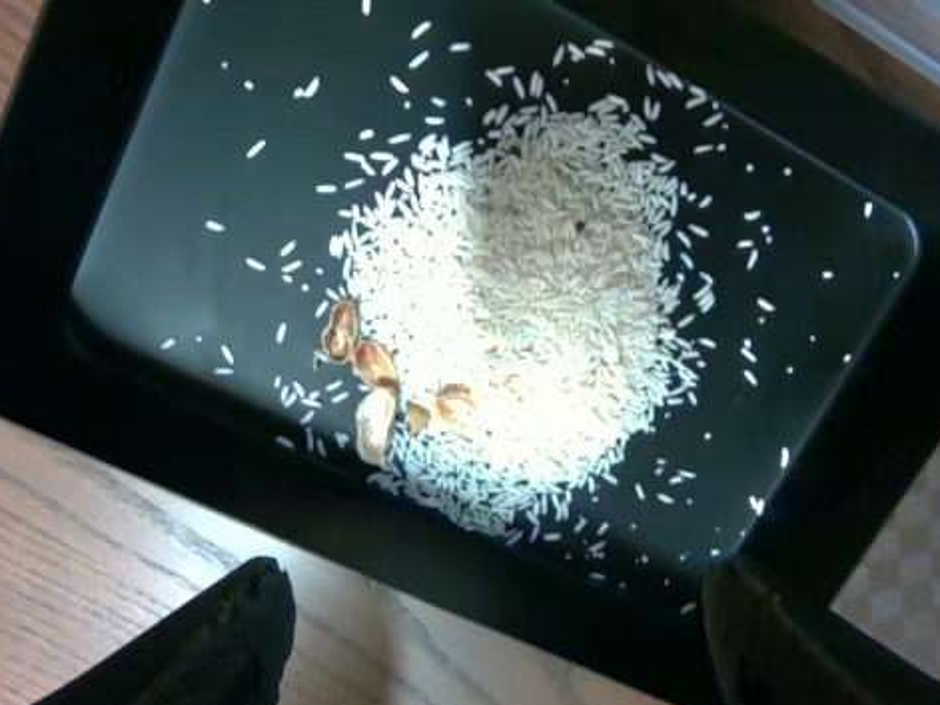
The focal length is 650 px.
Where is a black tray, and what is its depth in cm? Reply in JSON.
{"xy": [56, 320], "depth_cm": 20.6}
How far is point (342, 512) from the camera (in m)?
0.212
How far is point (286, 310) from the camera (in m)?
0.211
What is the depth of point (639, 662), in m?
0.215
